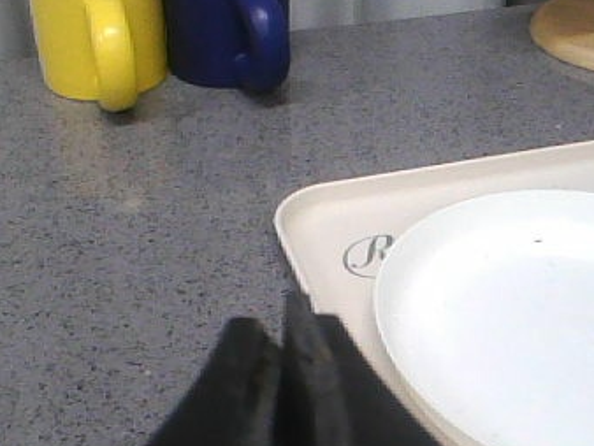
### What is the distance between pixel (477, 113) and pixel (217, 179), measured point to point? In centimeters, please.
about 17.7 cm

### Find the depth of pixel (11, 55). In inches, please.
about 25.0 in

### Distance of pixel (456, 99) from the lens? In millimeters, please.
about 567 mm

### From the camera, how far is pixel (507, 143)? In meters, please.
about 0.517 m

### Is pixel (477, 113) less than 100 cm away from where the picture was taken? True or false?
true

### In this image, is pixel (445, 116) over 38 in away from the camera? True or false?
false

